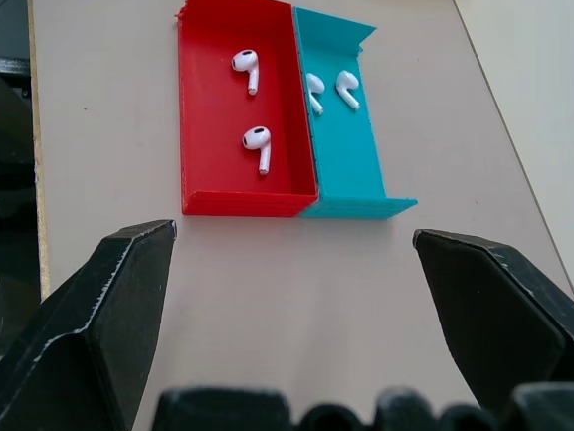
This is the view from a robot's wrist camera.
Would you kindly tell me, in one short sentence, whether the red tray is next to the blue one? Yes, the red tray is right beside the blue one.
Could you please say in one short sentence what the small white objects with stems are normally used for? They are normally used for listening to audio.
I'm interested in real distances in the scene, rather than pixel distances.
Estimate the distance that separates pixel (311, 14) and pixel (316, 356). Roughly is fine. 0.23 metres.
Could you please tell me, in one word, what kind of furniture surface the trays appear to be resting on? Table
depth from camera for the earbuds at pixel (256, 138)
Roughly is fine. 0.24 metres.
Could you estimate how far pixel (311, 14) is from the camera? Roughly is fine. 0.28 metres.
